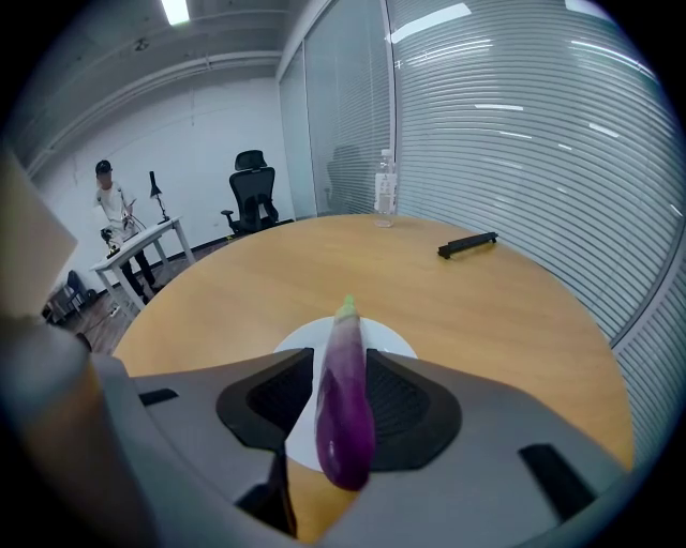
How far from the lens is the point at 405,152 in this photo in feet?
2.013

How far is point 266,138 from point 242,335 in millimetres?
3059

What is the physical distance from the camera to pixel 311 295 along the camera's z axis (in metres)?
0.252

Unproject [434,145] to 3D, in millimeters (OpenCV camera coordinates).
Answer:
(359, -500, 485)

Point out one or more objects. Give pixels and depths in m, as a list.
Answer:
- long purple eggplant (346, 407): 0.092 m
- small white plate (393, 344): 0.167 m
- round wooden table (483, 311): 0.198 m

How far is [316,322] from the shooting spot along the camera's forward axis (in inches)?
7.64

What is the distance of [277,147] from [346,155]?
199.2cm

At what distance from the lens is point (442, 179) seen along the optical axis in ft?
1.724

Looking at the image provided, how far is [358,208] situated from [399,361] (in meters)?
1.148

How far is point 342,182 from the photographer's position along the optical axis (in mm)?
1155

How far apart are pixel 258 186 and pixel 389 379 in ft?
6.585

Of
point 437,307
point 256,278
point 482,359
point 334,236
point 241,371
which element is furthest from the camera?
point 334,236

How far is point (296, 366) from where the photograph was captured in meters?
0.078

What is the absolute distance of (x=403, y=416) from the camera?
0.189 feet

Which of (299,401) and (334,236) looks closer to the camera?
(299,401)

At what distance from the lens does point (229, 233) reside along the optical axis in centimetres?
249.8

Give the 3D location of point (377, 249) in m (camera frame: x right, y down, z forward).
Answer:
(0.083, -0.053, 0.374)

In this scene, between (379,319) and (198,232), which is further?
(198,232)
